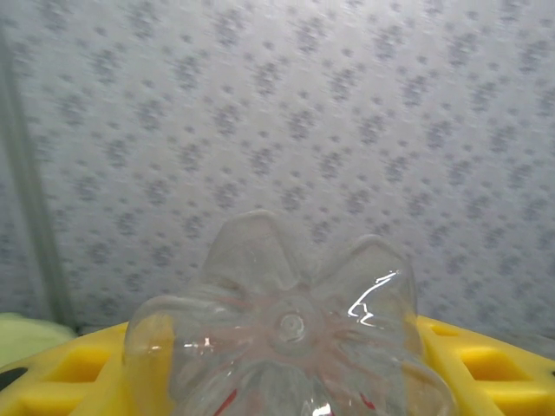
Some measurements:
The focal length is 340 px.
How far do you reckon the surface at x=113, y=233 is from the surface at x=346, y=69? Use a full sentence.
A string stretched from the surface at x=113, y=233 to the surface at x=346, y=69 would measure 48.2cm.
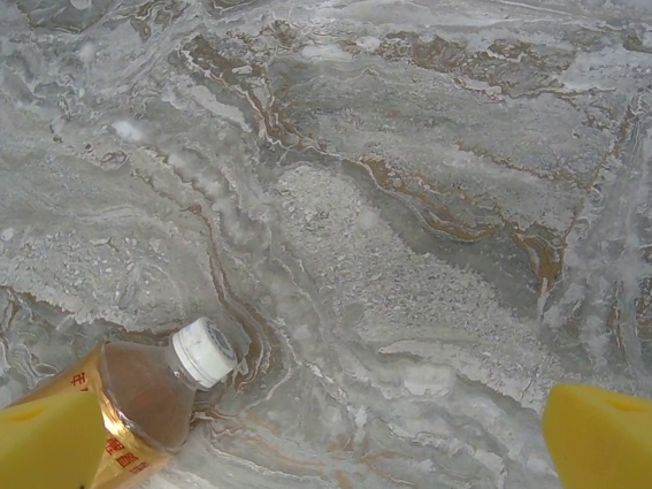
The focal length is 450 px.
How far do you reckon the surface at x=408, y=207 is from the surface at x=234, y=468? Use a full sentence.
A string stretched from the surface at x=408, y=207 to the surface at x=234, y=468 would measure 16.5cm.
